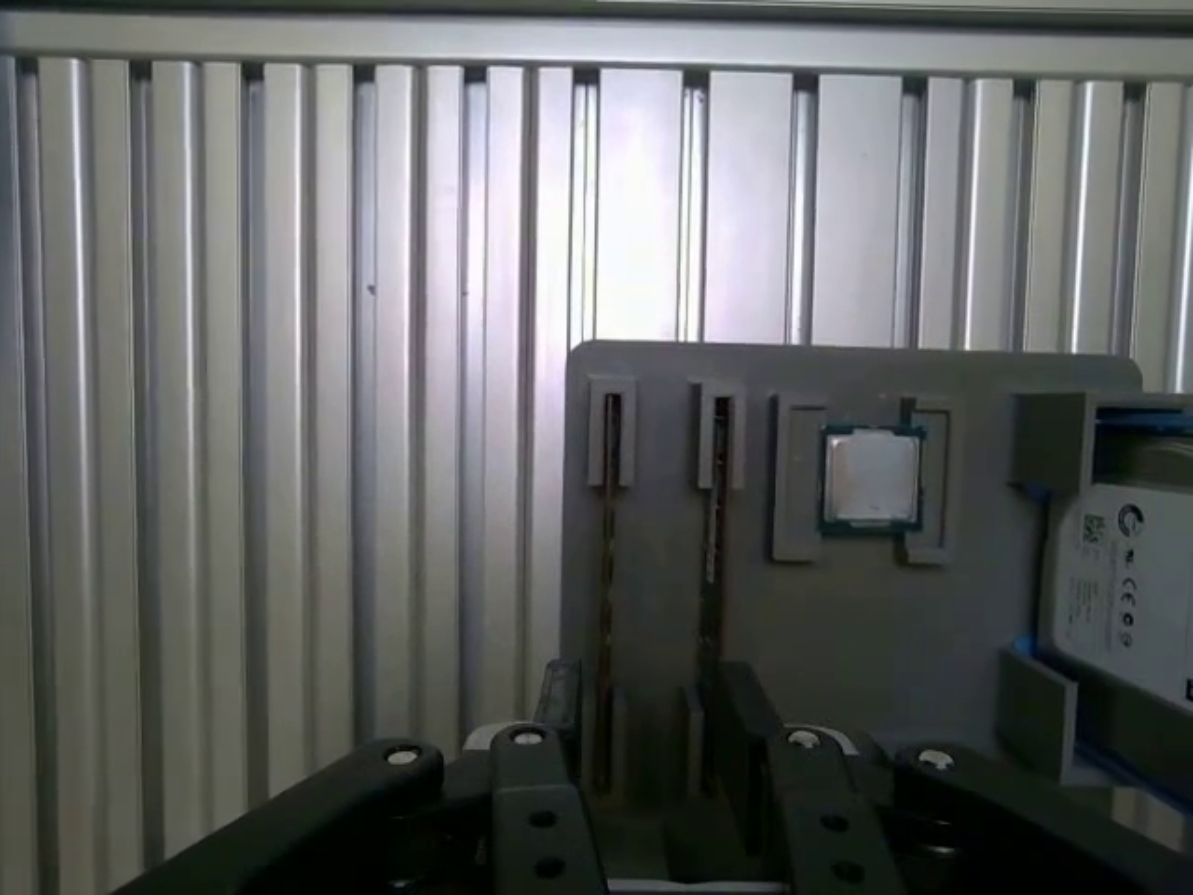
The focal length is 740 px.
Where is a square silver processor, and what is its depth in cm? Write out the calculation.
Location: (871, 465)
Endpoints: (870, 526), (872, 429)
Apparent span = √((872 − 870)² + (526 − 429)²) = 97 px
Actual span ≈ 3.3 cm
Distance = focal length × actual span / apparent span = 740 × 3.3 / 97 = 25.2 cm
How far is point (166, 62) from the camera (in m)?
0.257
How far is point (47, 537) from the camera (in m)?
0.269
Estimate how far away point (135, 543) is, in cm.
26.7
